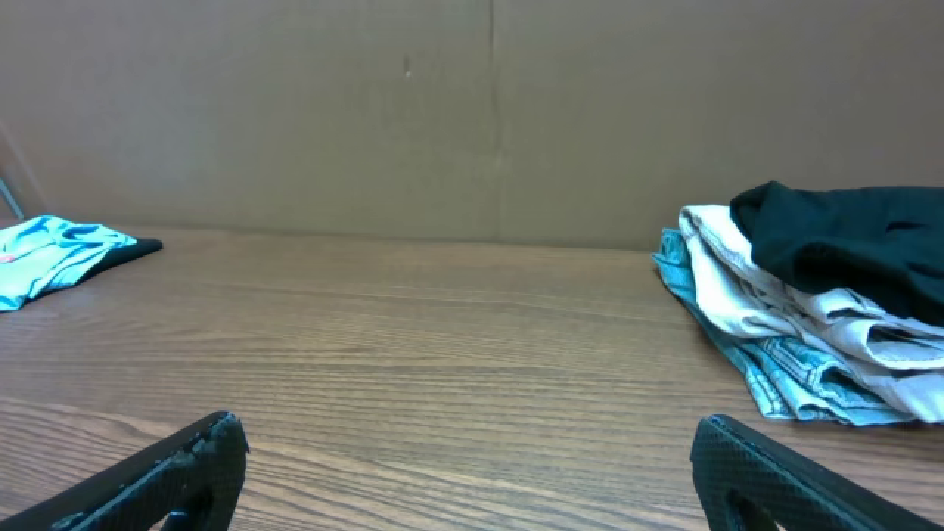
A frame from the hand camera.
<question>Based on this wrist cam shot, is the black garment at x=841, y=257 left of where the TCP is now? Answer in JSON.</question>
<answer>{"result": false}</answer>
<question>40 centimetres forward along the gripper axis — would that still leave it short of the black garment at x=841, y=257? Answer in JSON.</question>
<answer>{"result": false}</answer>
